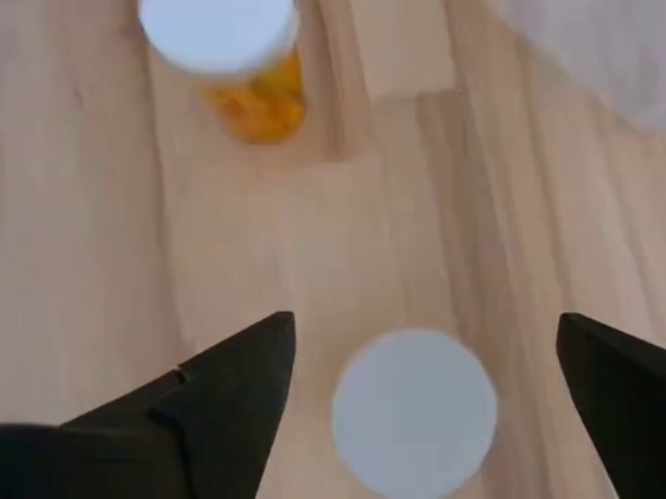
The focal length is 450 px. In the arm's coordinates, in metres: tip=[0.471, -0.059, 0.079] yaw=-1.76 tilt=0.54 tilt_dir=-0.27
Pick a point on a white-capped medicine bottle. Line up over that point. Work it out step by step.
White-capped medicine bottle: pixel (414, 410)
Going straight down, the gripper lands at: (426, 330)
Error right in the image ≈ -0.004 m
Error up in the image ≈ -0.021 m
Image right, in the arm's axes = (cos(yaw), sin(yaw)) = (cos(-1.76), sin(-1.76)) = (-0.188, -0.982)
Image up, in the arm's axes = (-sin(yaw), cos(yaw)) = (0.982, -0.188)
Move = error right × image right + error up × image up = -0.004 × (-0.188, -0.982) + (-0.021) × (0.982, -0.188) = (-0.020, 0.008) m
Target = tip + move = (0.471, -0.059) + (-0.020, 0.008) = (0.451, -0.051) m
Distance to move = √((-0.020)² + 0.008²) = 0.022 m
Already lined up (within 0.02 m)? 0.022 ≥ 0.02, so no
